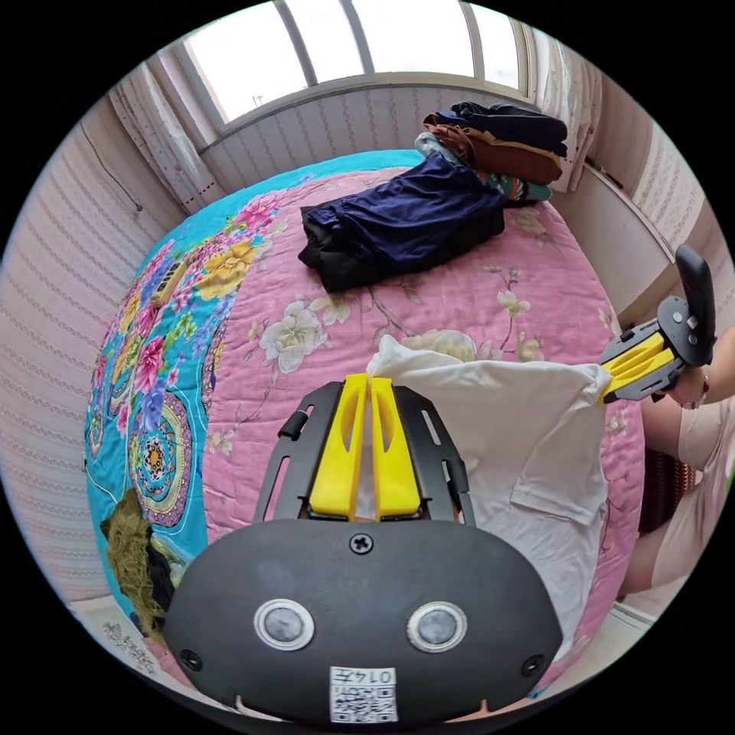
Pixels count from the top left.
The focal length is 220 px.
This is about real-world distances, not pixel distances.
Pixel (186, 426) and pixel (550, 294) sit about 0.925m from each other.
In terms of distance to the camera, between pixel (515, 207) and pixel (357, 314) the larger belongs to pixel (515, 207).
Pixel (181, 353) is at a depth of 0.481m.
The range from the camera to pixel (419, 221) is 0.392m.
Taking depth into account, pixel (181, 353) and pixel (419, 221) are 0.719m apart.
